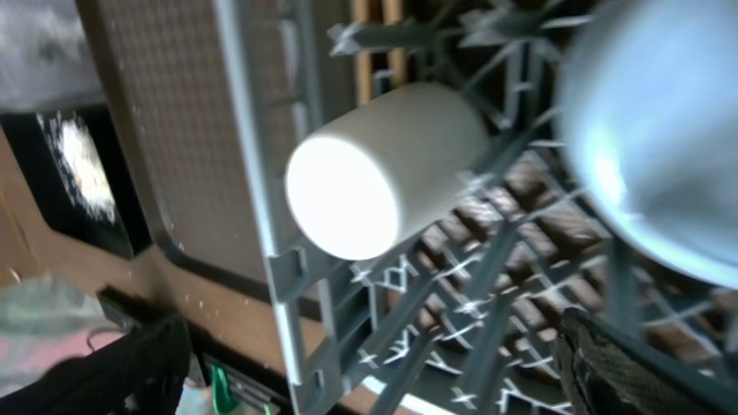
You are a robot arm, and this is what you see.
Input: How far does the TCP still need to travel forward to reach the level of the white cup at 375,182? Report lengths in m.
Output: 0.057 m
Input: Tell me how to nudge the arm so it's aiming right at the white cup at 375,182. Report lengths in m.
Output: 0.003 m to the right; 0.021 m up
